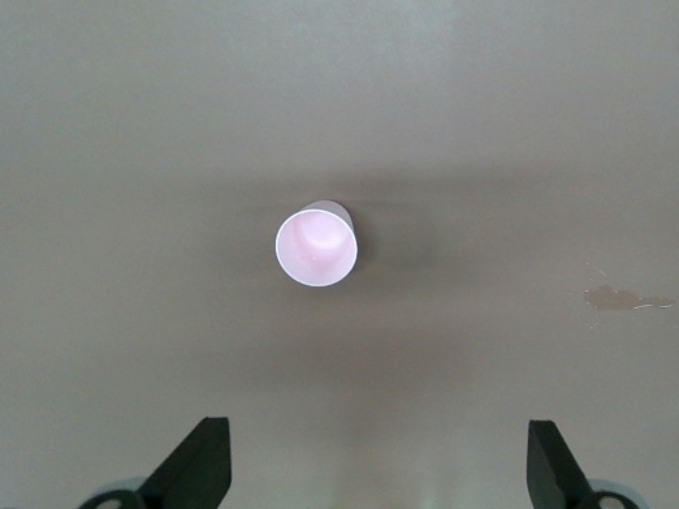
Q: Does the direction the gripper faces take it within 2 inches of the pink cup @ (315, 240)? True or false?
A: False.
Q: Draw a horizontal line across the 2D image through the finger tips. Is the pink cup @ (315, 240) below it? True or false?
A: False.
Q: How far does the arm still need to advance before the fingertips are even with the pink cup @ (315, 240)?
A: About 38.6 centimeters.
